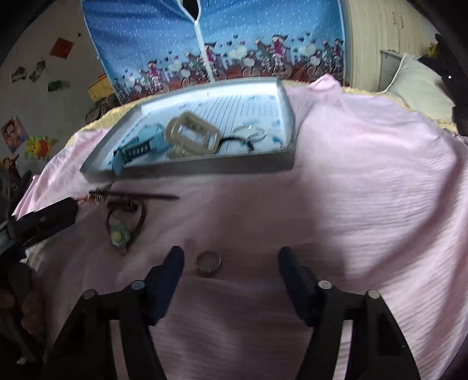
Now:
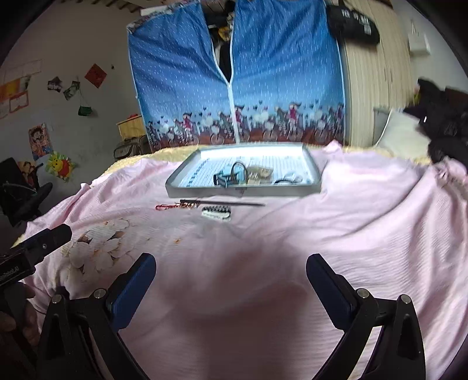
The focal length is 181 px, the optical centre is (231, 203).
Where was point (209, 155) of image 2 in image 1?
[151, 109]
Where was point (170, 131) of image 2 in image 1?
[136, 83]
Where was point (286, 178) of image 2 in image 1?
[237, 134]
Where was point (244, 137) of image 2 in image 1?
[220, 77]
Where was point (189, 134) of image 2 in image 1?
[157, 83]
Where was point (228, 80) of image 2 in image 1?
[195, 18]
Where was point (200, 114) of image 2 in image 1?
[166, 59]
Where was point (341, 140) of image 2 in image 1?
[340, 80]
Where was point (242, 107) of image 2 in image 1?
[213, 44]
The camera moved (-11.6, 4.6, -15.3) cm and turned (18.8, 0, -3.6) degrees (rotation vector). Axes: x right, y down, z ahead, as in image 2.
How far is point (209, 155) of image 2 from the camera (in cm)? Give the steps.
Match in image 1: (151, 109)
Lens distortion: too large to triangulate
Depth ≈ 58.2 cm
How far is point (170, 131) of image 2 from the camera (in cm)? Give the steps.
Match in image 1: (136, 83)
Lens distortion: too large to triangulate
Depth ≈ 124.1 cm
